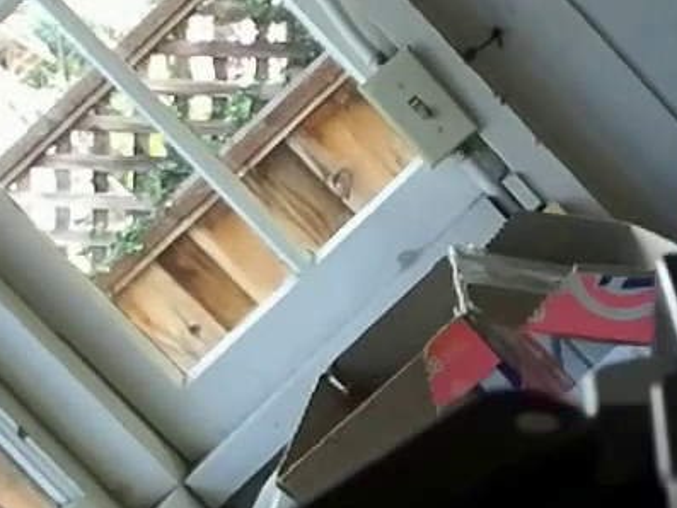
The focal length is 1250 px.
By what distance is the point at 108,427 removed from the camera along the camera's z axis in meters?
1.275

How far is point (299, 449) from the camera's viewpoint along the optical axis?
565mm

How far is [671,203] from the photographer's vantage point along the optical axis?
1.278 meters

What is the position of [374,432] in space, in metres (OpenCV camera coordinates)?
(0.015, 0.070, 0.495)

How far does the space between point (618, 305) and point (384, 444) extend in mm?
106

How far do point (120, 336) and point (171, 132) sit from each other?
214 millimetres

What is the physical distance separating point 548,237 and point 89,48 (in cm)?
72.9

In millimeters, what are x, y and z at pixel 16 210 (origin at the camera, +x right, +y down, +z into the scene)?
(-318, -45, 1301)

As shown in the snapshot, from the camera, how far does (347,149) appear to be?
132.2 centimetres

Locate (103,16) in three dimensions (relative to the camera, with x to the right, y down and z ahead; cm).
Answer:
(-23.8, -24.6, 131.7)

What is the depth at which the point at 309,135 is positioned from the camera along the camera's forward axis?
132.4 centimetres

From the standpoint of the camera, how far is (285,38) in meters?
1.310

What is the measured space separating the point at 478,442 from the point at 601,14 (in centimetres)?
119.7

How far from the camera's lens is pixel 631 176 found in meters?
1.278

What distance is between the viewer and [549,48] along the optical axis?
126.6 centimetres

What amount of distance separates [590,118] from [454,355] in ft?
2.742

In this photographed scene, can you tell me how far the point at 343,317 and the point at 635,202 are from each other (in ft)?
1.069

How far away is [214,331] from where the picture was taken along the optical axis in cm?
135.7
